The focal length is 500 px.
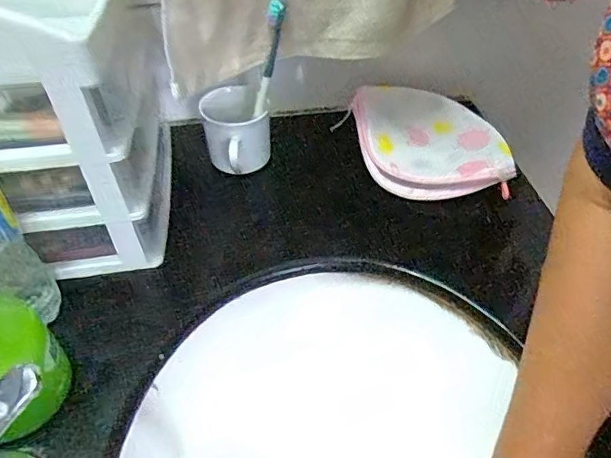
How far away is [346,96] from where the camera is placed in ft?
2.196

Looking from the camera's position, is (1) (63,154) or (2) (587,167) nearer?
(2) (587,167)

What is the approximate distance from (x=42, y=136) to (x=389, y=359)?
25.42 inches

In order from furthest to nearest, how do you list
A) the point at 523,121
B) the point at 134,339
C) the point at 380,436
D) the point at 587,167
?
the point at 380,436, the point at 523,121, the point at 134,339, the point at 587,167

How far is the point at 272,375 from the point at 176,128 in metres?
0.436

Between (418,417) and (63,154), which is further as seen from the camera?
(418,417)

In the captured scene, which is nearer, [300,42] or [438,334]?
[300,42]

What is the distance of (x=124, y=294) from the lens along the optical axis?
48.6 cm

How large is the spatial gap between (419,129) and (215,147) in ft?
0.819

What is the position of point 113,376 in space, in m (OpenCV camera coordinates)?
(-0.159, 0.122, 0.421)

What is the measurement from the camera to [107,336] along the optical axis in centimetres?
45.0

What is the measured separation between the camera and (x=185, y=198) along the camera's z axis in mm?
569

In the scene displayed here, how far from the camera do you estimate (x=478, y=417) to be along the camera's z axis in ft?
2.684

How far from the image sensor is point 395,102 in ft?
2.068

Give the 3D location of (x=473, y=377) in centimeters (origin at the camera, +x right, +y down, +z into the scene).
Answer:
(28.5, 25.2, 83.4)

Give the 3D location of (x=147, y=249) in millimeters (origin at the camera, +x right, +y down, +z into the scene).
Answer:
(-151, 20, 487)

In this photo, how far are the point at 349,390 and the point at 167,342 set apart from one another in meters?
0.478

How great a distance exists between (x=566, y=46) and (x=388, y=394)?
0.604 meters

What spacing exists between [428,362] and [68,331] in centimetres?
59.3

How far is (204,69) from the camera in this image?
0.473 meters

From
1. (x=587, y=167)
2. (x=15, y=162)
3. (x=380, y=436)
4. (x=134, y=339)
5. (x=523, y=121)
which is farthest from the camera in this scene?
(x=380, y=436)

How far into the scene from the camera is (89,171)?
408 millimetres

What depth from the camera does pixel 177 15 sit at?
415 mm
